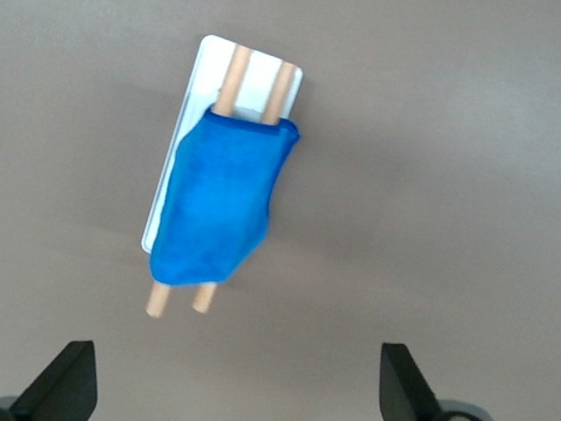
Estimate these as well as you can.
Measured in 3D, the distance from the spot at (421, 348) to the spot at (379, 178) is 234 mm.
The 3D distance between the spot at (182, 248) and the spot at (464, 117) comes to 345 mm.
The estimated depth of the spot at (421, 348) from the camera is 624 mm.
Relative to the camera, the spot at (379, 178) sits at a depth of 547 mm.
